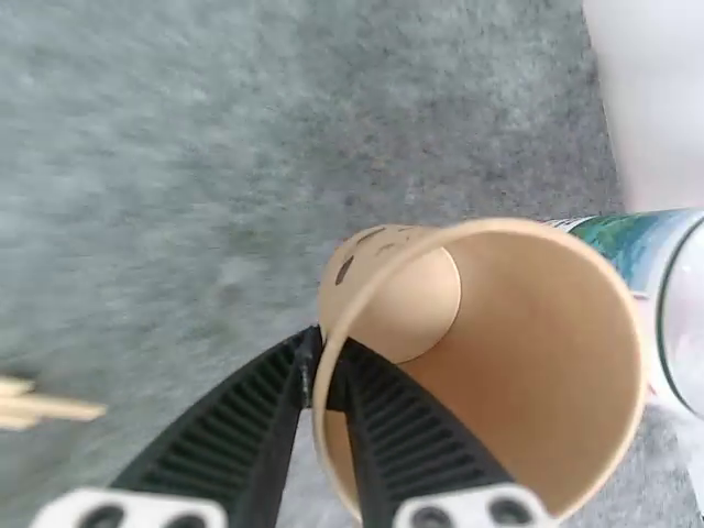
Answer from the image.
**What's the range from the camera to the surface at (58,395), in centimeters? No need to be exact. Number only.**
19

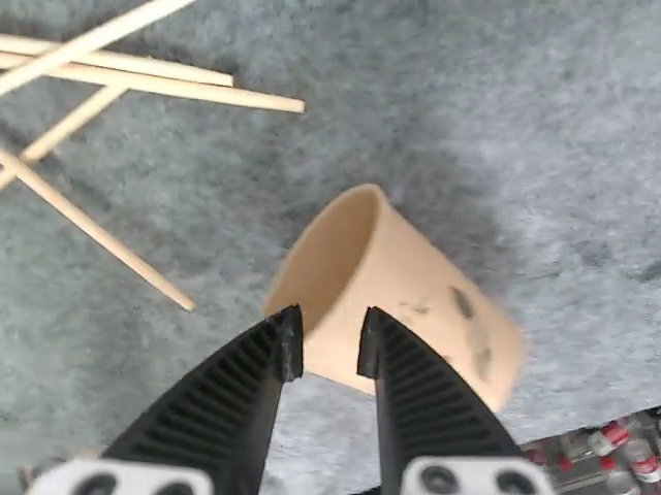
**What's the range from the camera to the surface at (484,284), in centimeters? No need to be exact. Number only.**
21

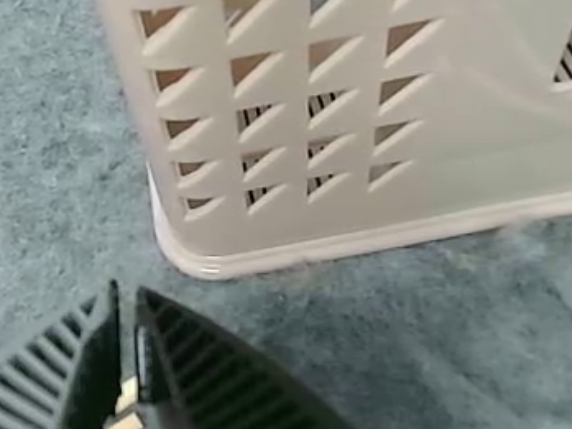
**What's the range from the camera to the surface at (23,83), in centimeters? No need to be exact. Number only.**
24

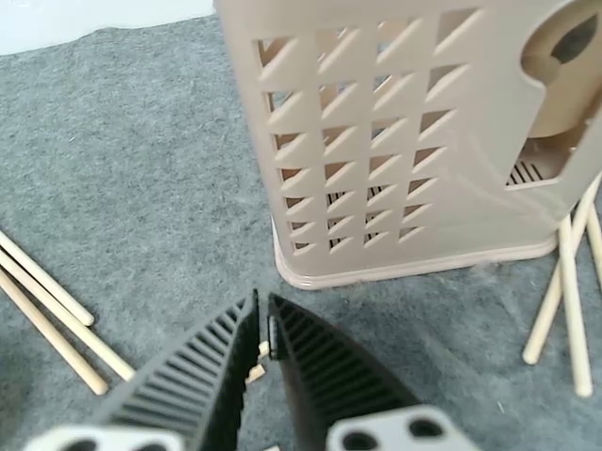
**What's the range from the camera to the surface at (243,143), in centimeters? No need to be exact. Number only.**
26

